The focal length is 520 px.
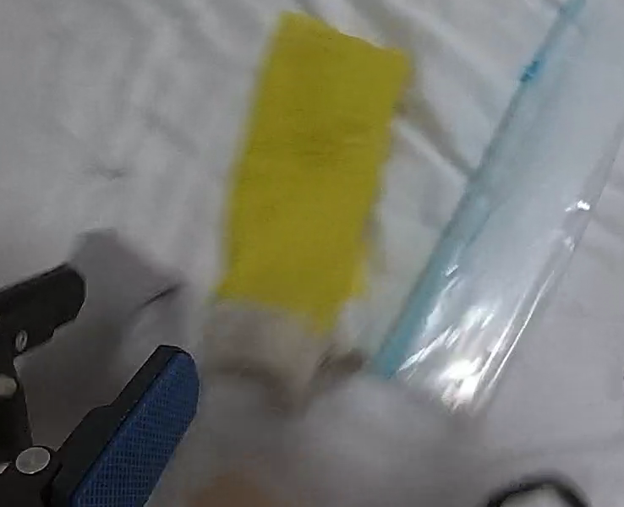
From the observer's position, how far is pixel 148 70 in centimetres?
33.7

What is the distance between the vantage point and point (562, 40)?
0.957 feet

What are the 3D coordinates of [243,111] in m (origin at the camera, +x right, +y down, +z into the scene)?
(-0.042, -0.083, 0.311)

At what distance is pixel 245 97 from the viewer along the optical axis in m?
0.31

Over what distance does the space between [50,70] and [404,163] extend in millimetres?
284

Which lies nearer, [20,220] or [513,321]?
[513,321]

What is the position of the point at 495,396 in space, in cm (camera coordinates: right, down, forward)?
(8.2, 6.8, 23.3)

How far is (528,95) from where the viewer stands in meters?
0.28

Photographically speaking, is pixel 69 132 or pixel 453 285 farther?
pixel 69 132

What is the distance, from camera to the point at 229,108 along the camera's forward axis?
31.4 centimetres

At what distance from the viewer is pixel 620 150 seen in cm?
26.0

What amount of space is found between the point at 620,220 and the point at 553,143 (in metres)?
0.06

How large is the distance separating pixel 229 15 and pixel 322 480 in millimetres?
293

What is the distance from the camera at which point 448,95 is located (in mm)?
292

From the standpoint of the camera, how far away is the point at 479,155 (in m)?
0.28
